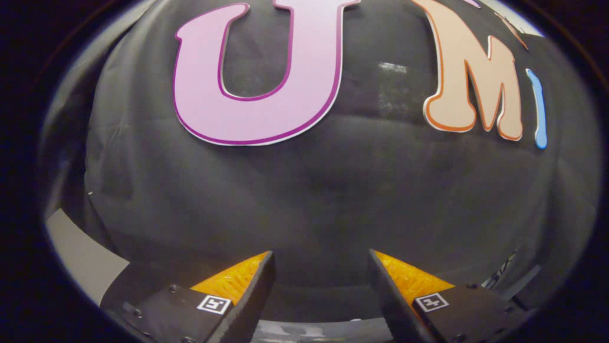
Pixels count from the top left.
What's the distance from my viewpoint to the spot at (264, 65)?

21.0 centimetres

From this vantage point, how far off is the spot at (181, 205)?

29.8 centimetres

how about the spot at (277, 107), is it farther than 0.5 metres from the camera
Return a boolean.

False

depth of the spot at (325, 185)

25.8 centimetres

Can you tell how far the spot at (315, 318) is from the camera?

37.6 centimetres

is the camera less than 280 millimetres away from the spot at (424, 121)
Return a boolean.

True

